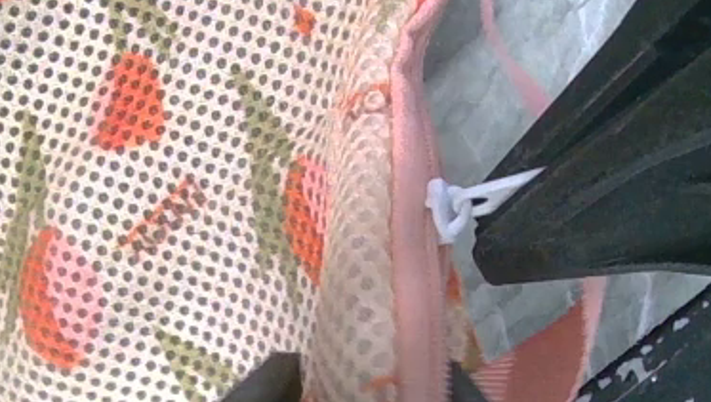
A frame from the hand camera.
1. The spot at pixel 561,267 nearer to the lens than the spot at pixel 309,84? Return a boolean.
True
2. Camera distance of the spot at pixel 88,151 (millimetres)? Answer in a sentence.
The camera is separated from the spot at pixel 88,151 by 177 millimeters.
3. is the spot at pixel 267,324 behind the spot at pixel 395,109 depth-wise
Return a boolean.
True
